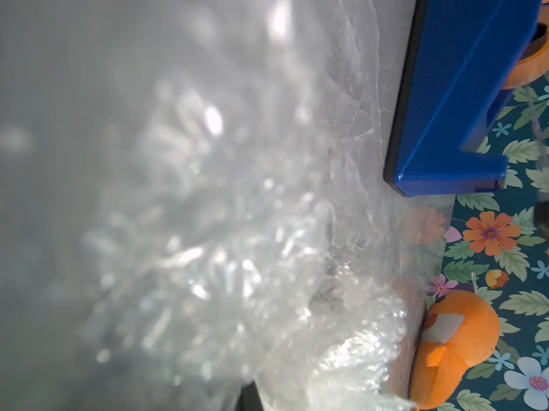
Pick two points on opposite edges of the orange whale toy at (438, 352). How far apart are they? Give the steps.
Real size ≈ 17.8 cm
Opposite edges: (410, 381), (488, 303)
Size in the image = √((488 − 410)² + (381 − 303)²) = 110 px
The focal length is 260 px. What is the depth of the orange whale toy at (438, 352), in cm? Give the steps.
Distance from the camera = focal length × real size ÷ size in the image = 260 × 17.8 ÷ 110 = 42.1 cm
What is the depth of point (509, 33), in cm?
16.2
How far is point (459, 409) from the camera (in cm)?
56.8
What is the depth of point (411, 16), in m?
0.191
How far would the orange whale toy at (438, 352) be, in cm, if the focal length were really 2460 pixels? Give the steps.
Distance from the camera = focal length × real size ÷ size in the image = 2460 × 17.8 ÷ 110 = 398.1 cm
